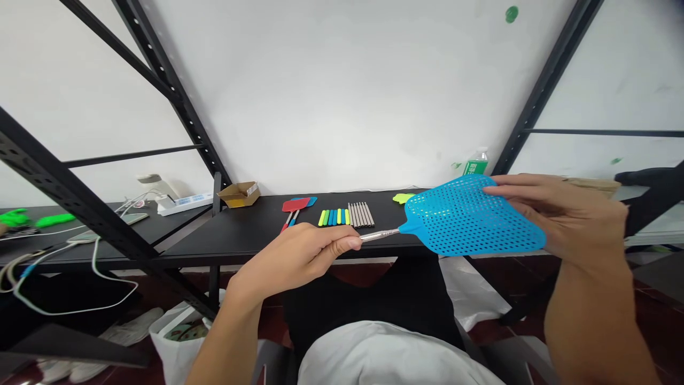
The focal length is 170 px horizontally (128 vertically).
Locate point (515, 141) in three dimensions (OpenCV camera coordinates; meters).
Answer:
(0.641, -0.257, 0.642)

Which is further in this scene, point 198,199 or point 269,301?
point 198,199

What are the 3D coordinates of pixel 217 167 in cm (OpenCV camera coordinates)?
(-51.4, -13.3, 68.2)

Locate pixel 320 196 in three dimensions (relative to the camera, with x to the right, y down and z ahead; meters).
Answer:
(-0.108, 0.017, 0.724)

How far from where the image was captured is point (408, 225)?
0.19 metres

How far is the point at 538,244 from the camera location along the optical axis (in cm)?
15.1

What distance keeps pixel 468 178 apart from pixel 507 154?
2.396 feet

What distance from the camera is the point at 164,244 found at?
0.47 metres

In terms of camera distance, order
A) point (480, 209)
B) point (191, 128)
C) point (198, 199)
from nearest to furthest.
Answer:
point (480, 209), point (191, 128), point (198, 199)

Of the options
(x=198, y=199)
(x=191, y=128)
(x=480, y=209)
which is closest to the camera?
(x=480, y=209)

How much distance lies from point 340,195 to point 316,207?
5.71 inches

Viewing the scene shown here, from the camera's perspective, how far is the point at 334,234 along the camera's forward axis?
0.18 metres

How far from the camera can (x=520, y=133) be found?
61.9 cm

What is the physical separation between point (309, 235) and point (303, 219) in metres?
0.39

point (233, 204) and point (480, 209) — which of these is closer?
point (480, 209)

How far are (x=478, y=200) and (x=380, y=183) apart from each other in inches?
21.88

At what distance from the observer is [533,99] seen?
0.55 m

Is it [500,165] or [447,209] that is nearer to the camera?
[447,209]

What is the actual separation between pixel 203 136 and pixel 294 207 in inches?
18.19

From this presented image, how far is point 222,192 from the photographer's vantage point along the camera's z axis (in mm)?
641

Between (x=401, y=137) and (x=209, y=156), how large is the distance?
73.9 cm

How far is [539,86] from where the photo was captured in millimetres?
521

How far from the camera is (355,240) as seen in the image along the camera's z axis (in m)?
0.18
